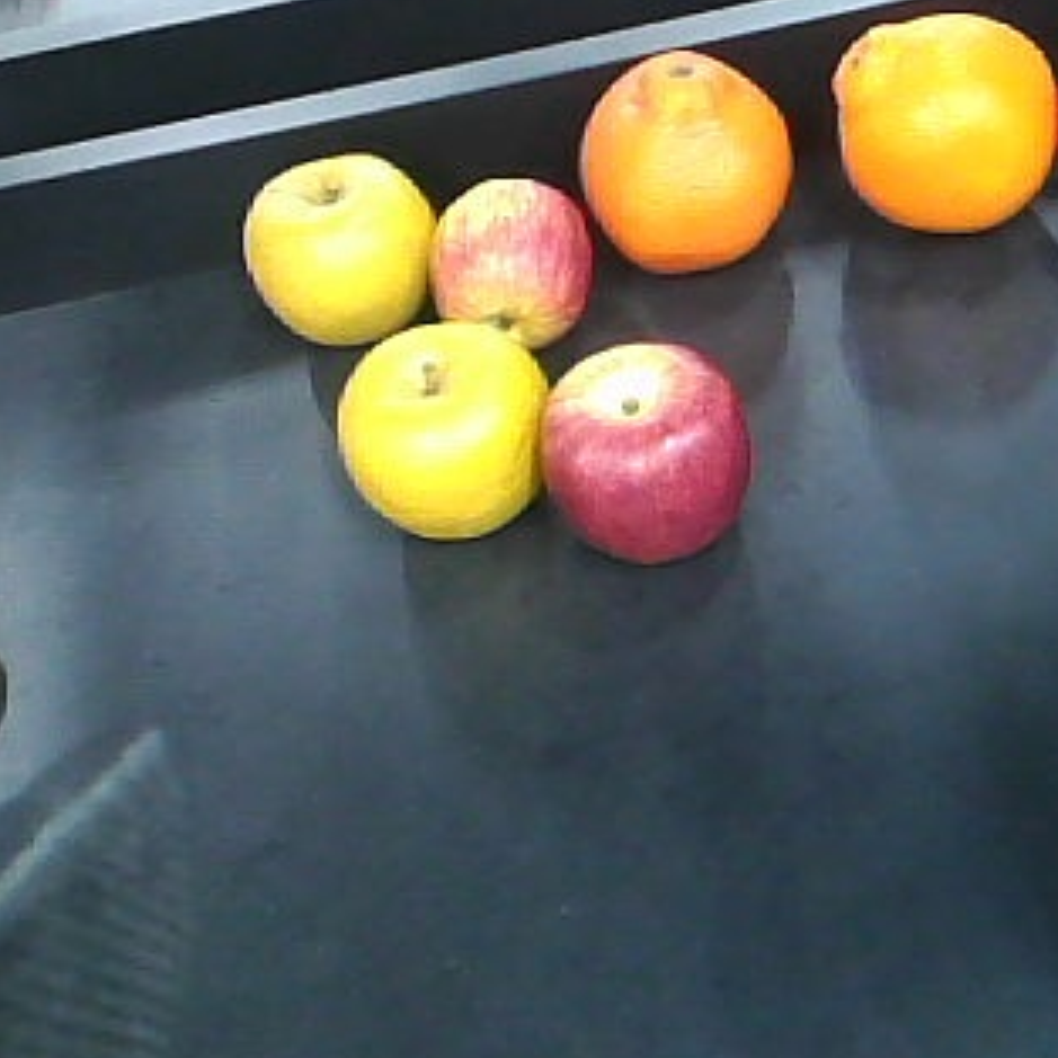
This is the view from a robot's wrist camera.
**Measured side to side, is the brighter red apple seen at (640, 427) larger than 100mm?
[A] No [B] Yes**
[A] No

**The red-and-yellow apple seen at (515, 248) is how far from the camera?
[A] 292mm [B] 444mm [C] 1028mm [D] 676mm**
[D] 676mm

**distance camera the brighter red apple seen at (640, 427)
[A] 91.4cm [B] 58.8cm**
[B] 58.8cm

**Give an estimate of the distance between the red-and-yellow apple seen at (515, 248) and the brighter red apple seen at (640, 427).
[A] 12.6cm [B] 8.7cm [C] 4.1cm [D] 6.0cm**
[A] 12.6cm

